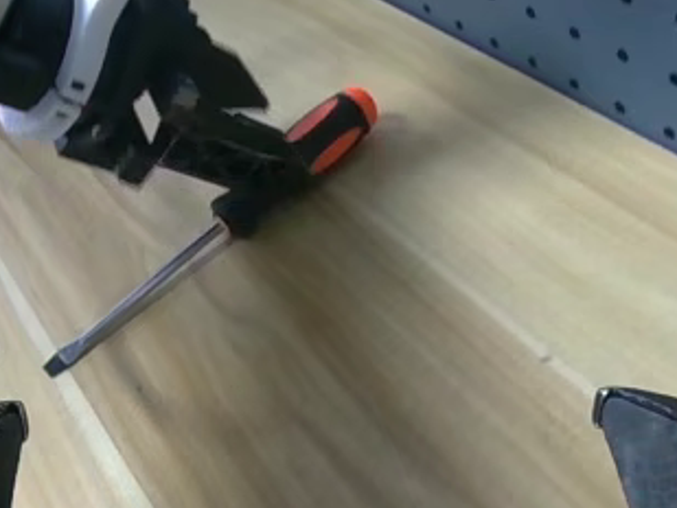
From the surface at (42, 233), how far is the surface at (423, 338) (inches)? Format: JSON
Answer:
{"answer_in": 7.9}
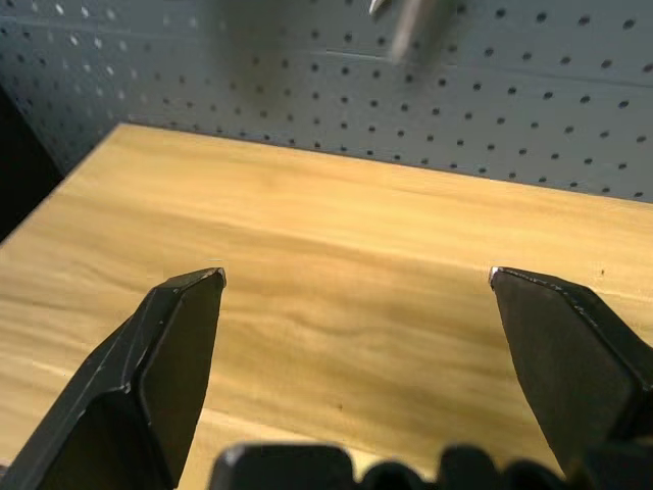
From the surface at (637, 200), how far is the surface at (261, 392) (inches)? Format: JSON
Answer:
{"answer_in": 12.5}
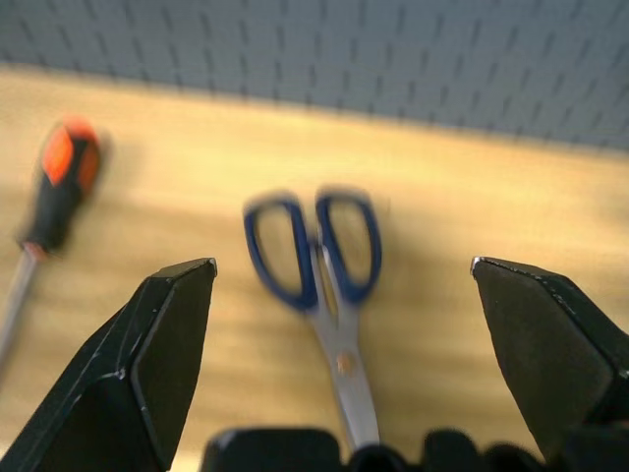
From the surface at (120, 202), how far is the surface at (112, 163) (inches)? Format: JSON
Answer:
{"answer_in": 1.3}
